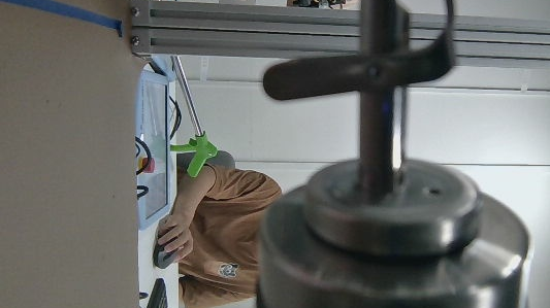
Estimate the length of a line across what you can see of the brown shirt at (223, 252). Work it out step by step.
True span ≈ 48.7 cm
Edges: (209, 306), (245, 171)
Apparent span = √((245 - 209)² + (306 - 171)²) = 140 px
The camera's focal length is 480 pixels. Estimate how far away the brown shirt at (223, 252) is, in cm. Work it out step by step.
Depth = focal length · true span / apparent span = 480 · 48.7 / 140 = 167.0 cm
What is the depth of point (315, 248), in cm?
16.7
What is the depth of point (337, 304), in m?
0.150
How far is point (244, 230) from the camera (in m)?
1.594
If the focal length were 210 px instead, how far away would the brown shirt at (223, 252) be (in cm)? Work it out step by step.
Depth = focal length · true span / apparent span = 210 · 48.7 / 140 = 73.0 cm
